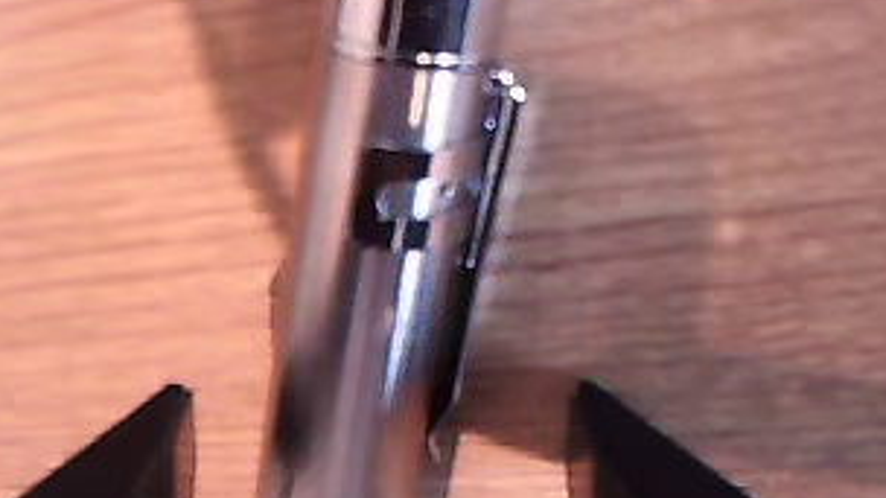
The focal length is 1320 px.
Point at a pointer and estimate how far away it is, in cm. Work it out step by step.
Location: (386, 289)
Opposite edges: (277, 289), (472, 322)
Size in the image = sqrt((472 - 277)^2 + (322 - 289)^2) = 198 px
Actual size: about 2.0 cm
Depth = focal length * actual size / size in the image = 1320 * 2.0 / 198 = 13.3 cm
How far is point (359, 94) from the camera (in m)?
0.116
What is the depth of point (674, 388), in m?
0.131
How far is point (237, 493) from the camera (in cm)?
15.6
